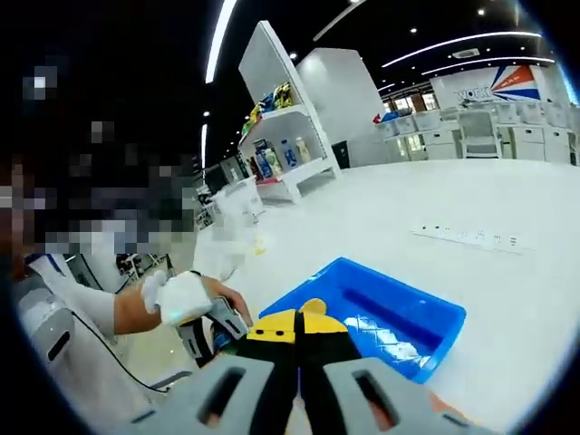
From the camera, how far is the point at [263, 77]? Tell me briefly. Close to 1.190 meters.
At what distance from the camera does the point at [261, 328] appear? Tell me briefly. About 0.082 meters.
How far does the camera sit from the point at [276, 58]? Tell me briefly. The camera is 0.939 meters from the point at [276, 58].
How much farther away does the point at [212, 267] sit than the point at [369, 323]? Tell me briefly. About 0.454 meters further away.
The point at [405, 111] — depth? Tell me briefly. Roughly 1.922 meters from the viewpoint.
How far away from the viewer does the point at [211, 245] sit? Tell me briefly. Looks like 1.000 meters.
